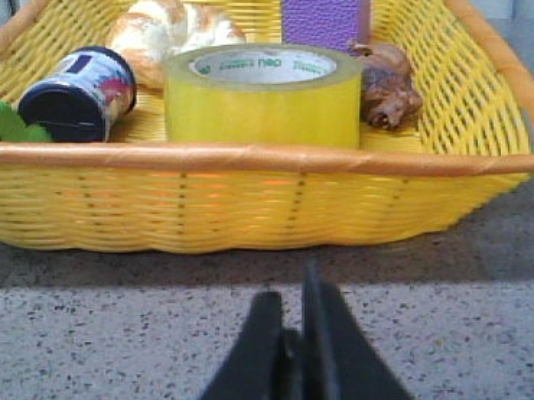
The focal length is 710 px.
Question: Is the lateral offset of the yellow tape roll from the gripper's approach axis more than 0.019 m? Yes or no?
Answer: Yes

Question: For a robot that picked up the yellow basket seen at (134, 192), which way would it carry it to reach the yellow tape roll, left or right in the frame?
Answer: Right

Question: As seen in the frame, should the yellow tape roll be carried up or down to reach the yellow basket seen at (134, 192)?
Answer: Down

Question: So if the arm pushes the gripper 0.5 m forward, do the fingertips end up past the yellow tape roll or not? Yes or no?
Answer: Yes

